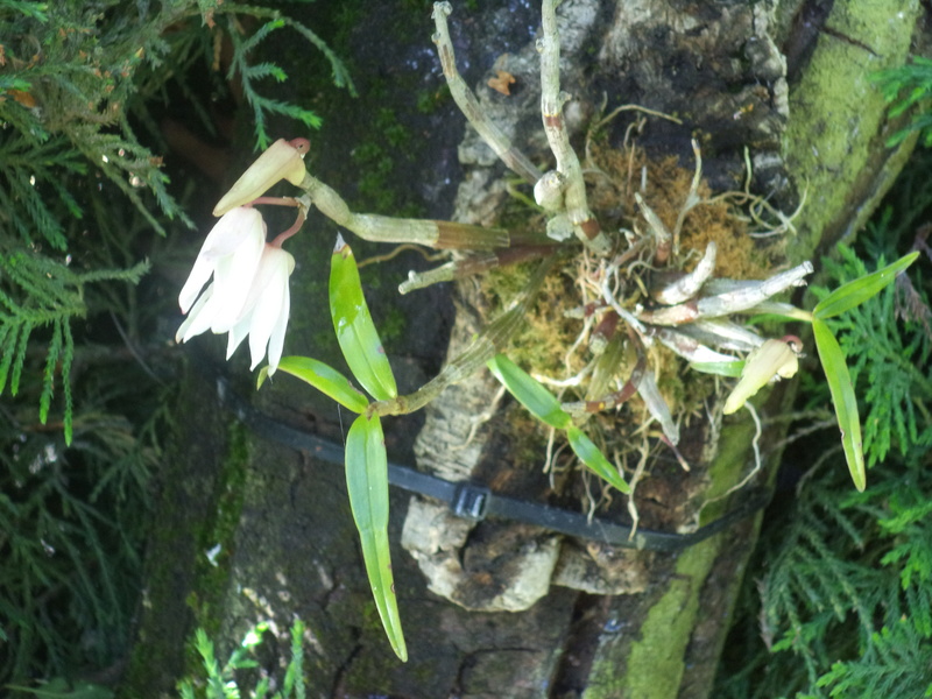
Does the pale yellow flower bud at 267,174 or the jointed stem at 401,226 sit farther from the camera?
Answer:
The more distant is the jointed stem.
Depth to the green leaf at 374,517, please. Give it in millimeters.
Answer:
Its depth is about 328 millimeters.
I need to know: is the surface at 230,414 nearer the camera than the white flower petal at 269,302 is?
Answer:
no
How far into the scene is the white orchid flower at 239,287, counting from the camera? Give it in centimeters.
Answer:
Somewhere near 31.6 centimeters.
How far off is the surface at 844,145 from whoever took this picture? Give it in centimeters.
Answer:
41.3 centimeters from the camera.
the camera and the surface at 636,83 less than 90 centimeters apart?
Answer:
yes
